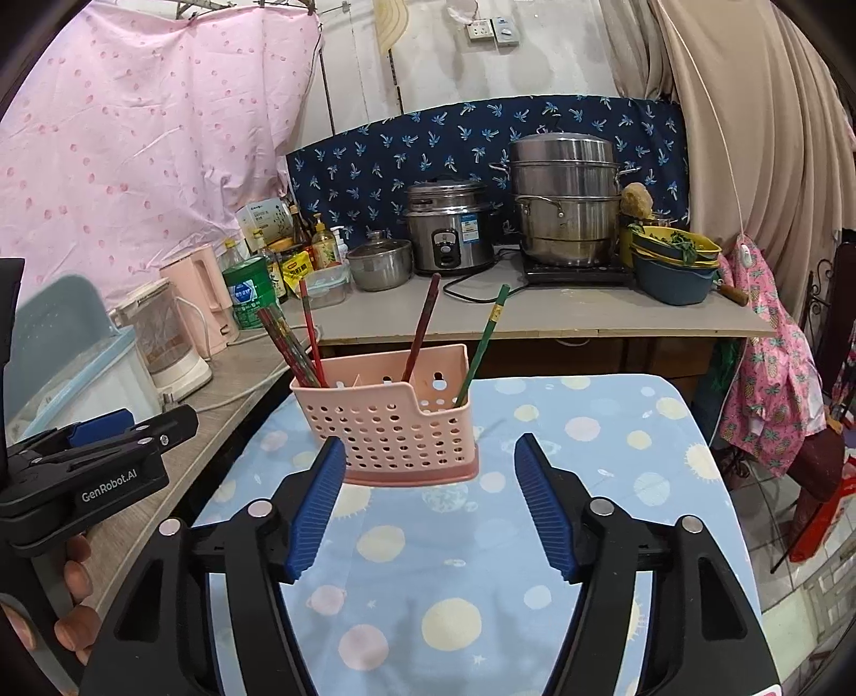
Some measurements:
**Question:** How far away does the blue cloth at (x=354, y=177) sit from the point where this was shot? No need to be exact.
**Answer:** Somewhere near 1054 millimetres.

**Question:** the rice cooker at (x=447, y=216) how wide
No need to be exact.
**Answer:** Best guess: 221 millimetres.

